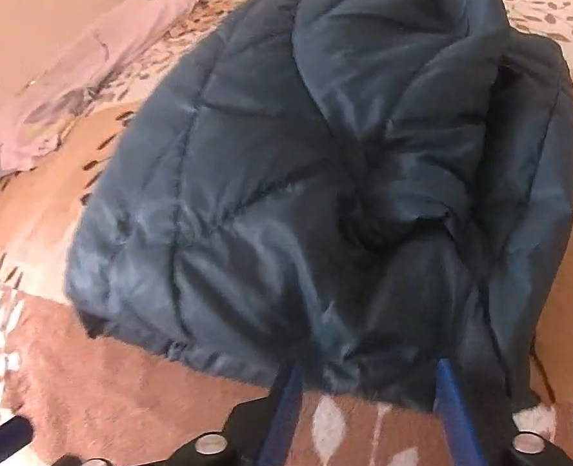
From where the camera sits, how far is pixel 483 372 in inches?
4.30

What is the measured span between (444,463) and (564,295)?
111 mm

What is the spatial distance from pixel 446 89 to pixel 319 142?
6.1cm

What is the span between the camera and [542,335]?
0.167 m

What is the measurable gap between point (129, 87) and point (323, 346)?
63.3 cm

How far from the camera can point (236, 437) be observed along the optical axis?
0.080 meters

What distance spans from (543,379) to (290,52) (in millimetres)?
208

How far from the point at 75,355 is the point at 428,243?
0.287 metres

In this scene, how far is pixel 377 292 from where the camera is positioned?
0.424 feet

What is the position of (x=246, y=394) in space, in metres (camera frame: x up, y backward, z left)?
(-0.090, -0.214, 0.026)

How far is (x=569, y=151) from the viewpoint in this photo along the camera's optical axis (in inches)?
5.77

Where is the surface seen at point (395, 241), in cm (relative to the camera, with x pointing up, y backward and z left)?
(-0.3, -14.4, -4.0)

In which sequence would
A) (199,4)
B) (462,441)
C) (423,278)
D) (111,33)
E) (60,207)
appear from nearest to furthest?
(462,441) → (423,278) → (60,207) → (111,33) → (199,4)

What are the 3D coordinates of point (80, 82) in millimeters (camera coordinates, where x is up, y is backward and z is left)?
(292, -663, 409)

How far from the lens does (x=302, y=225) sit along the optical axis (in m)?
0.142

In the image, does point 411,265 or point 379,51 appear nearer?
point 411,265

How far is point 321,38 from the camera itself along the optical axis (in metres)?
0.183

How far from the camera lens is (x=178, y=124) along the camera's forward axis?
7.69 inches

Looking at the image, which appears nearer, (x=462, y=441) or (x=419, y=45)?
(x=462, y=441)

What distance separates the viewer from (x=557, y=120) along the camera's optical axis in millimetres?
155

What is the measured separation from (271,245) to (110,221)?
0.102 m

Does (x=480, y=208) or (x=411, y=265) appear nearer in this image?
(x=411, y=265)

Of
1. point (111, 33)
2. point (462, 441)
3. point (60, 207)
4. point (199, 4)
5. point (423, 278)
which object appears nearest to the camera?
point (462, 441)
